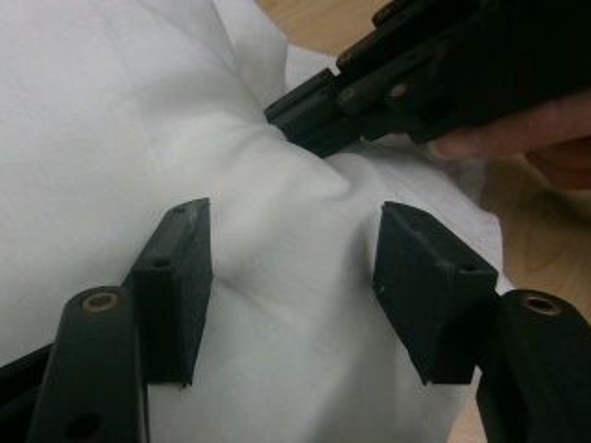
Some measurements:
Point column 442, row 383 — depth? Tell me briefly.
About 3.2 inches from the camera.
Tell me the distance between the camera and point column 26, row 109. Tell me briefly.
Close to 3.8 inches.
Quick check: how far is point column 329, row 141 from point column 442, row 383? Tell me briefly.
approx 4.0 inches
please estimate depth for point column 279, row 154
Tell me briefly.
Maybe 5.2 inches.
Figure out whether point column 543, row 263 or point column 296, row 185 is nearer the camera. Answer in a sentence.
It looks like point column 296, row 185 is nearer.
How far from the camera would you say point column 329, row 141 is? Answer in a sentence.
The camera is 6.3 inches from point column 329, row 141.
